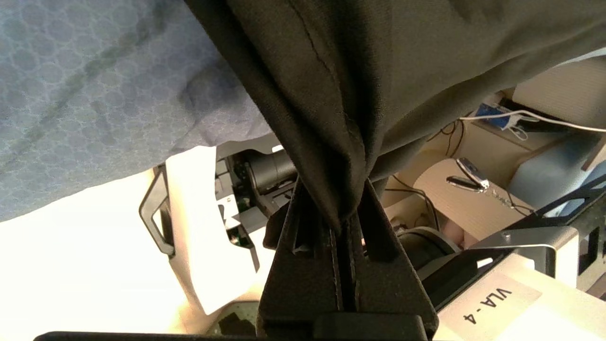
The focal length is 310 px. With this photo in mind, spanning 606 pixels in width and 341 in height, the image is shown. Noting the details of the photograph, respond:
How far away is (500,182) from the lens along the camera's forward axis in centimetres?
126.4

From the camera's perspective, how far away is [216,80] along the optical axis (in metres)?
0.143

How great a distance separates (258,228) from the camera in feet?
2.544

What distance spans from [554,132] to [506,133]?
158 mm

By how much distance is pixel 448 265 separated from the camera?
0.353m

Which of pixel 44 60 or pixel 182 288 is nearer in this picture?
pixel 44 60

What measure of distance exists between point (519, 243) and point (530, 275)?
0.045 metres

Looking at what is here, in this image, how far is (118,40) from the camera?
0.356 ft

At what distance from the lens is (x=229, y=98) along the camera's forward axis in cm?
15.6

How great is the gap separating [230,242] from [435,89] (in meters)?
0.616

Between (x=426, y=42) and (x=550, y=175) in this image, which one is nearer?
(x=426, y=42)

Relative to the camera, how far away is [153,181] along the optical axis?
1.832 feet

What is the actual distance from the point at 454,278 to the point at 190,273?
546mm

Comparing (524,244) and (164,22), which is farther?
(524,244)

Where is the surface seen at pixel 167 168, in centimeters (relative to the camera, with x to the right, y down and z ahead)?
(-24.3, -0.9, 55.3)

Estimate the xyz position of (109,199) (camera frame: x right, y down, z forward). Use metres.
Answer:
(-0.338, 0.045, 0.537)

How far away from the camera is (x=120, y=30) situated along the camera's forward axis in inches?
4.22
